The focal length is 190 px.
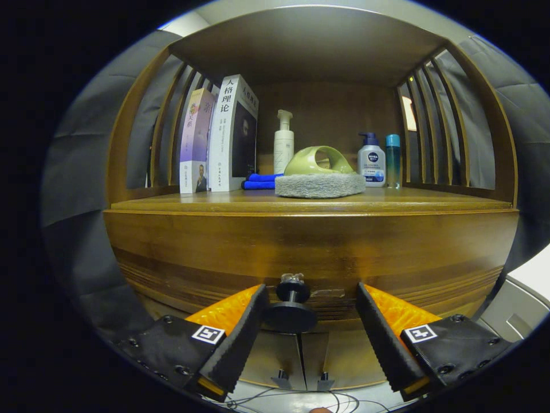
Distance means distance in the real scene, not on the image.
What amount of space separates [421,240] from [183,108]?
19.01 inches

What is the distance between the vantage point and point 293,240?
0.136 m

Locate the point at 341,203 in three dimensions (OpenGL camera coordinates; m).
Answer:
(0.048, 0.003, -0.132)

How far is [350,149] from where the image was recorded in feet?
1.443

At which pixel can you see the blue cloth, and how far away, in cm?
(260,179), 33.1 cm

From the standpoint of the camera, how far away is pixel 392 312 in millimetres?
79

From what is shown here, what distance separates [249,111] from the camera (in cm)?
37.6

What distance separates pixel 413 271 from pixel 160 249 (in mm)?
246

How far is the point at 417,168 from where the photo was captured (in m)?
0.343

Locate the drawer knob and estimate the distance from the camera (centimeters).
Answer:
(291, 307), 10.6 centimeters

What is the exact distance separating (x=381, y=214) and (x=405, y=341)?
0.100m

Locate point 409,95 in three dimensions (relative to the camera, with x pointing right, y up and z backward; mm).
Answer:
(319, 342, -304)

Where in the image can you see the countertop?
(402, 200)

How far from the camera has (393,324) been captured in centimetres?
6.6

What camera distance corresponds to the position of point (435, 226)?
0.363 feet

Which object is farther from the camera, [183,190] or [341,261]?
[183,190]

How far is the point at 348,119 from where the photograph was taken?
0.428 m

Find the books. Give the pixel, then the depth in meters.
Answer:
(219, 137), 0.303 meters

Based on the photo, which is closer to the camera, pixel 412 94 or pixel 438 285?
pixel 438 285

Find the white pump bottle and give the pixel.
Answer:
[284, 142]

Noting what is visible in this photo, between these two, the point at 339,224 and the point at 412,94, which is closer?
the point at 339,224

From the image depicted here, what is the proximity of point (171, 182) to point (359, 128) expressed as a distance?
476 millimetres
